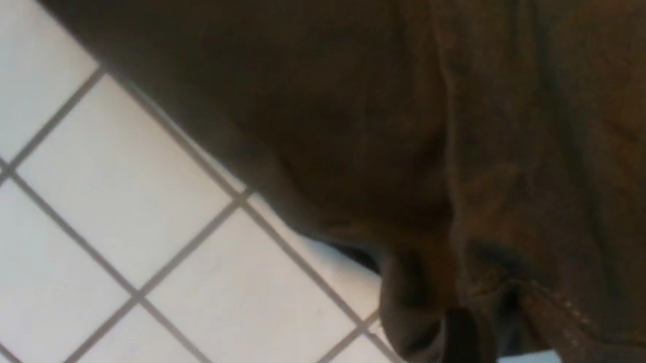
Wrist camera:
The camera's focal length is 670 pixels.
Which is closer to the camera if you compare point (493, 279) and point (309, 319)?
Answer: point (493, 279)
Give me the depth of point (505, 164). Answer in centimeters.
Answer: 16.1
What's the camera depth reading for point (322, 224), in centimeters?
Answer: 17.2
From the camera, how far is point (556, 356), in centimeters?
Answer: 17.6
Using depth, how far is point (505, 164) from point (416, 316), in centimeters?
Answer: 4.4
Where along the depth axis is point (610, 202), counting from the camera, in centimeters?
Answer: 15.7
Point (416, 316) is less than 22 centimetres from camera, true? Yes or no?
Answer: Yes
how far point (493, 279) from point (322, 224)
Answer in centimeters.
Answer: 4.5
